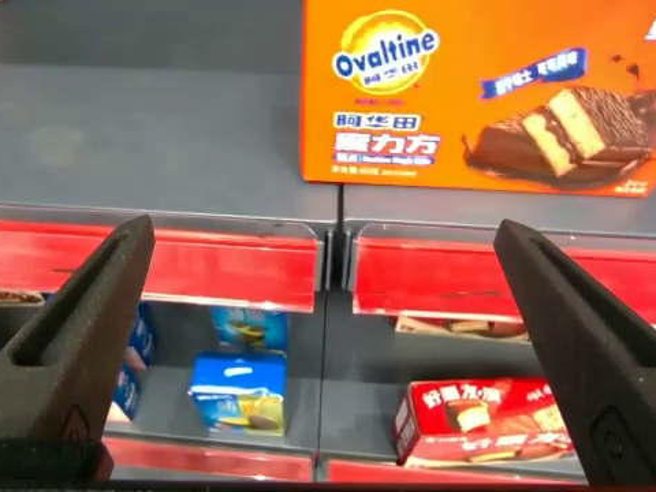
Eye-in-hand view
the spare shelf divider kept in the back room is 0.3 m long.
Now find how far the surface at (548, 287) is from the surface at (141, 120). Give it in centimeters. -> Around 24.5 centimetres, point to point.
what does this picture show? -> a gripper's two dark fingers in front of grey store shelves with red edge strips, holding a few boxed and packaged snacks.
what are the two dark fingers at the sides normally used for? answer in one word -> gripping
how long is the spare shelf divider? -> the spare shelf divider is 0.3 m long.
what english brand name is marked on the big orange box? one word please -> ovaltine
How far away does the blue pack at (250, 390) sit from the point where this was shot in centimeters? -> I'd say 46.4 centimetres.
